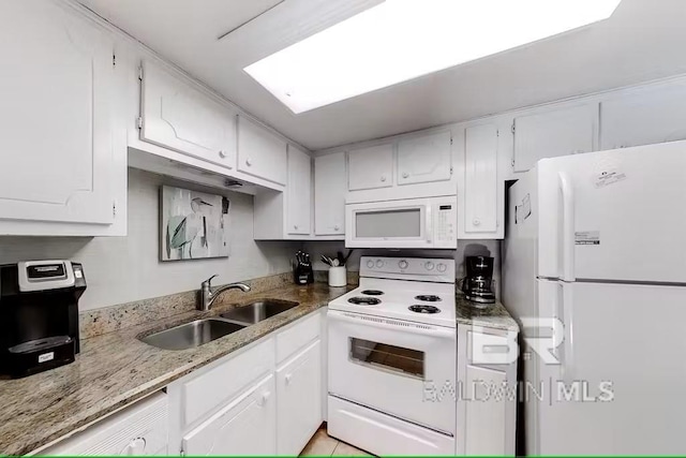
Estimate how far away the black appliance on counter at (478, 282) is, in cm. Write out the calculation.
Endpoints: (479, 255), (479, 303)
Actual span ≈ 34.6 cm
Apparent span = 303 − 255 = 48 px
Focal length ≈ 250 px
Depth = focal length × actual span ÷ apparent span = 250 × 34.6 ÷ 48 = 180.2 cm
